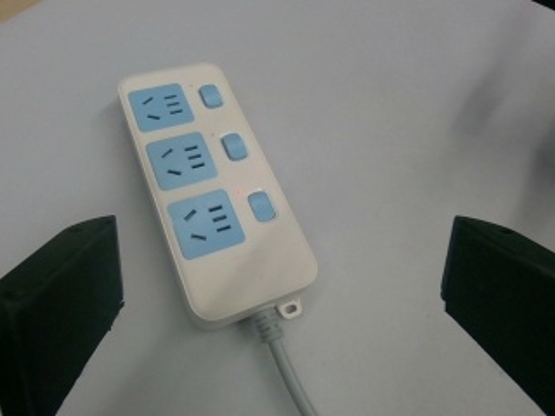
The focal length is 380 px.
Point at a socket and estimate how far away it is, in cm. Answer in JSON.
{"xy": [202, 215], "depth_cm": 20.6}
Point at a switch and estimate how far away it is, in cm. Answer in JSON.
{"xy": [259, 207], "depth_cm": 21.3}
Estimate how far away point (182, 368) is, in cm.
19.6
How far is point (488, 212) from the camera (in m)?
0.267
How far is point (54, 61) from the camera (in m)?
0.277
